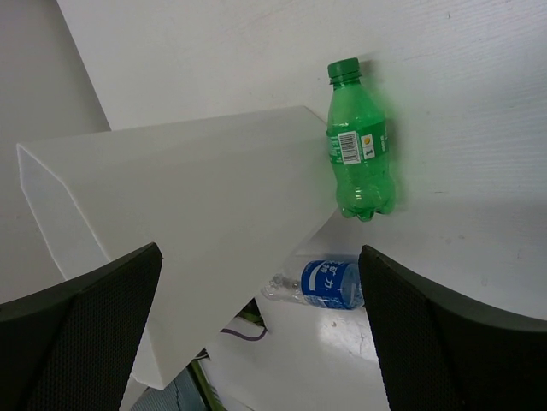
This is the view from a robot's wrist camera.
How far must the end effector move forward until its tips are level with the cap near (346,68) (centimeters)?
Approximately 22.1 cm.
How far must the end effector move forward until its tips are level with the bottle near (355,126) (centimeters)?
Approximately 18.0 cm.
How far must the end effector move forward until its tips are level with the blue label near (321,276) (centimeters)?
Approximately 13.0 cm.
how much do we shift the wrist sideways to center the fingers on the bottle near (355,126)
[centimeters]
Right by 8.3 cm.
